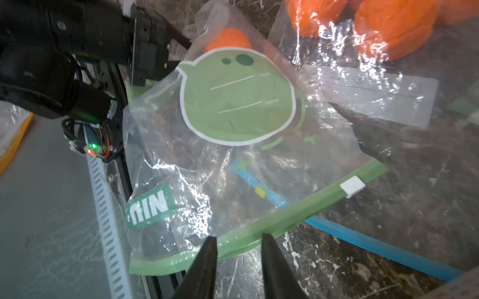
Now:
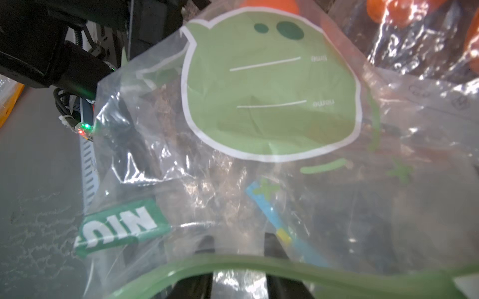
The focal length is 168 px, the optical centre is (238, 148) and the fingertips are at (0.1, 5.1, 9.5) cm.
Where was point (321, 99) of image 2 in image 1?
[271, 99]
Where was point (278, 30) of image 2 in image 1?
[237, 60]
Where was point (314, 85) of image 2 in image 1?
[265, 91]
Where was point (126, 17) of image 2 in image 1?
[130, 54]
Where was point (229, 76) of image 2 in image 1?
[211, 93]
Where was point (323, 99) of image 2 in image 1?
[272, 99]
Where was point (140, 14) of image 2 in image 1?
[138, 52]
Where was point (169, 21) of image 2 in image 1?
[159, 54]
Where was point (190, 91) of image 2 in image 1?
[186, 106]
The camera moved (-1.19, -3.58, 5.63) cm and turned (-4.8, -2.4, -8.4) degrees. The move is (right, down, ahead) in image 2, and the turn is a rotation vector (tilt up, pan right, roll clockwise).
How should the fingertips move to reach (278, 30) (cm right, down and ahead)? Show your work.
Same point in image 1: (237, 60)
Lens distortion: small, but non-square pixels can throw off triangulation
Estimated depth: about 12.4 cm
Right of the camera: about 2.9 cm
Down from the camera: about -8.2 cm
From the fingertips = (right, down, depth) - fingertips = (2.9, -8.2, 12.4) - (0.1, 5.1, 9.5) = (2.8, -13.3, 2.9) cm
Is that point where the fingertips would close? no
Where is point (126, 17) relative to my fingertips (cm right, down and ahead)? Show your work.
Same point in image 1: (130, 54)
Lens distortion: small
Without the rotation = (130, 54) rotated by (4.8, 2.4, 8.4) degrees = (150, 22)
Parallax in x = 150 - 126 = 24 px
Pixels from centre = 150 - 238 = -88 px
Depth = (focal length * move right - pixels from centre * move ahead) / parallax = (168 * (-1.19) - (-88) * 5.63) / 24 = (-199.92 - (-495.44)) / 24 = 295.52 / 24 = 12.3 cm
Right of the camera: about -8.3 cm
Down from the camera: about -9.0 cm
From the fingertips = (right, down, depth) - fingertips = (-8.3, -9.0, 12.3) - (0.1, 5.1, 9.5) = (-8.4, -14.1, 2.8) cm
Is that point where the fingertips would close? no
